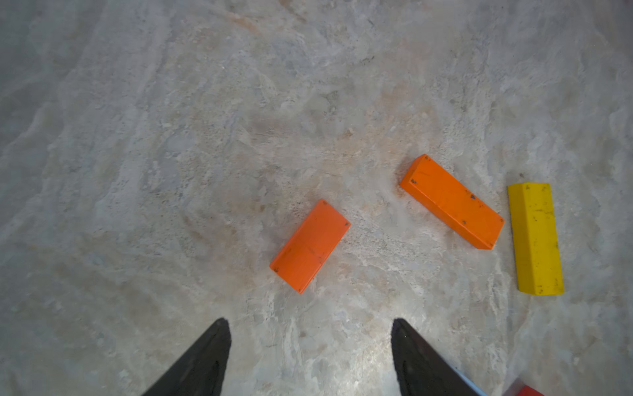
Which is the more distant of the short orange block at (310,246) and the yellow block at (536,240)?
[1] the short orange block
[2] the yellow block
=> [2] the yellow block
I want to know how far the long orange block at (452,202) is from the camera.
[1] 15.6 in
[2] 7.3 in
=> [2] 7.3 in
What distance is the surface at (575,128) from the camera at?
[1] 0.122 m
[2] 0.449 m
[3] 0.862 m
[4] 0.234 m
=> [4] 0.234 m
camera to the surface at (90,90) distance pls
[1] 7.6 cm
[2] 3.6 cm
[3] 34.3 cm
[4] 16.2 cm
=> [4] 16.2 cm
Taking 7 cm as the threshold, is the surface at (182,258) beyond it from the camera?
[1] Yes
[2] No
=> [1] Yes
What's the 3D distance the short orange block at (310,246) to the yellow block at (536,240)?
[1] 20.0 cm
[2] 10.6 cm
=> [1] 20.0 cm
